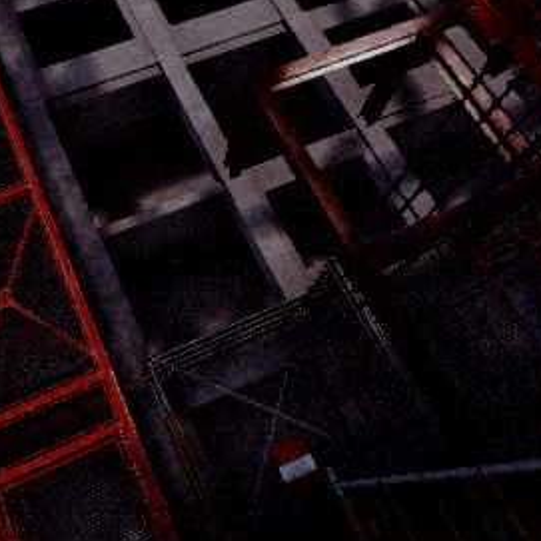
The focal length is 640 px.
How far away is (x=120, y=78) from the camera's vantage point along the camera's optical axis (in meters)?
16.8

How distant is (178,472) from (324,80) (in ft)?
35.3

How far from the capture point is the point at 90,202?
1954 cm

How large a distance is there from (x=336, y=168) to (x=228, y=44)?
474 centimetres

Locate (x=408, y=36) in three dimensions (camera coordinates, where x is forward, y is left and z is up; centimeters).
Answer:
(1403, -290, 512)

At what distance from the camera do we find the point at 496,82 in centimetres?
1856

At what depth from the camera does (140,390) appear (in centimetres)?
1401

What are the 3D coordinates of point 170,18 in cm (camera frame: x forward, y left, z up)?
(2133, 352, 892)

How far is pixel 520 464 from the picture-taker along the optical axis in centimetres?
262

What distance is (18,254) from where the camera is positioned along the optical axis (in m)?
11.5

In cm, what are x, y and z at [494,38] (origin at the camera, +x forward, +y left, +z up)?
(772, -253, 274)

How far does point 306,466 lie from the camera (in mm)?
10774

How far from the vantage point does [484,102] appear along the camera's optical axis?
13.3m

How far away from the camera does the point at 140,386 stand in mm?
14042

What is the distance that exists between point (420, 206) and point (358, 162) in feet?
10.4
